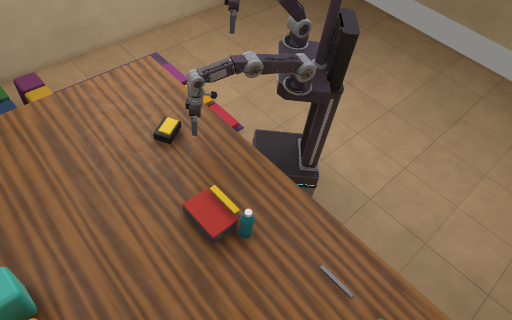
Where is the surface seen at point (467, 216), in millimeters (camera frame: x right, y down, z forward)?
(1481, 396, 2738)

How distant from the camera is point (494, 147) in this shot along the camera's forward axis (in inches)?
126.73

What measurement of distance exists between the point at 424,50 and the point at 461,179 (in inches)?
66.83

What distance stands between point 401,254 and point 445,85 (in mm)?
1979

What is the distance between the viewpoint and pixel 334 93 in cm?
204.8

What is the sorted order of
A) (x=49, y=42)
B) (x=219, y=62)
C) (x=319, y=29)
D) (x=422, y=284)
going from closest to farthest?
(x=219, y=62), (x=422, y=284), (x=49, y=42), (x=319, y=29)

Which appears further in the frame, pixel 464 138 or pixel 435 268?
pixel 464 138

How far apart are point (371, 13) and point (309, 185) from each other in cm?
278.0

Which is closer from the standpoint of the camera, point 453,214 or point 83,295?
point 83,295

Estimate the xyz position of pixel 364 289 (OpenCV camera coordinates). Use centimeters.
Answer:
(41.4, 49.4, 149.0)

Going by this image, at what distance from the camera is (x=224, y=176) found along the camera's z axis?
1.76 meters

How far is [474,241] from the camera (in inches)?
102.78

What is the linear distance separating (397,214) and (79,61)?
286.1 cm

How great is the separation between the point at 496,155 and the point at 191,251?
2.77 metres

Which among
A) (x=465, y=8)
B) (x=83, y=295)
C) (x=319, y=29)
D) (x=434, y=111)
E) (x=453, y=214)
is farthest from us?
(x=465, y=8)

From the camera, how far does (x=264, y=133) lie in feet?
8.90

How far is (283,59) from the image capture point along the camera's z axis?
5.709 ft

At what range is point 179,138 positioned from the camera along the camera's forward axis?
1883 millimetres

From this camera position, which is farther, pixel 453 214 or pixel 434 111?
pixel 434 111

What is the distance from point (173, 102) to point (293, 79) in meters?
0.63

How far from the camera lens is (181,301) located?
4.562ft

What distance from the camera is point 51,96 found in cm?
197.5

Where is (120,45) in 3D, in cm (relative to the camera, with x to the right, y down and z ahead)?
(-123.9, -104.7, 357.4)
